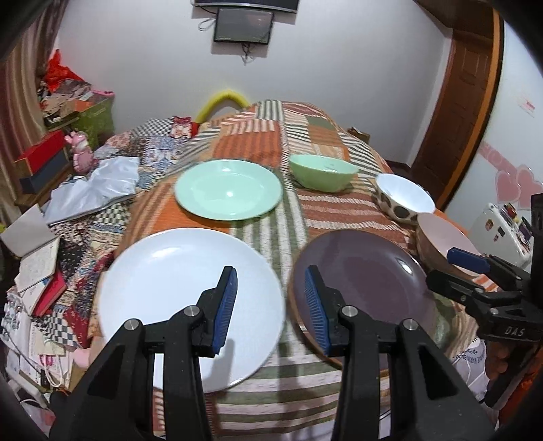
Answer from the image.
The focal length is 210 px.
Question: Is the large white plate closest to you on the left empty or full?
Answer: The large white plate is empty.

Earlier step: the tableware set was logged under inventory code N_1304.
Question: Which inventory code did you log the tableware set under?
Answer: I logged the tableware set under inventory code N_1304.

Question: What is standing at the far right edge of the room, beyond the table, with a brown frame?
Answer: A wooden door

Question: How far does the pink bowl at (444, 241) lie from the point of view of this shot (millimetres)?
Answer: 292

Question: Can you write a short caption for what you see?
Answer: Several plates and bowls in different colours are laid out on a cloth-covered table in a room, seen between black gripper fingers.

